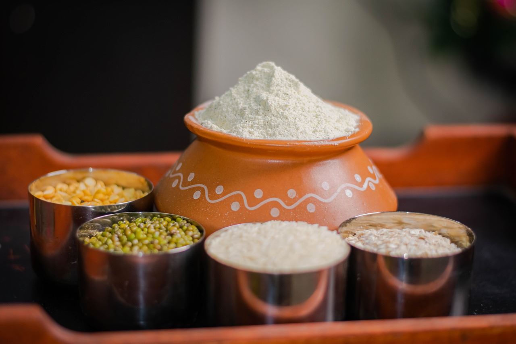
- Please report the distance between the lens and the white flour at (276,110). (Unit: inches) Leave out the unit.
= 20.8
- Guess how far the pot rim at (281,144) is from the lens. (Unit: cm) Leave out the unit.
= 50.3
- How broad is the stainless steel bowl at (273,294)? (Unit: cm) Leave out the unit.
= 7.3
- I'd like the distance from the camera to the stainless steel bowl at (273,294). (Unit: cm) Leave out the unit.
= 45.2
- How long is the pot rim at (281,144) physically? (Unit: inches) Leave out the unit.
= 4.3
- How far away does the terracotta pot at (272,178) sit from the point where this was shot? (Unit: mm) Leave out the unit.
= 519
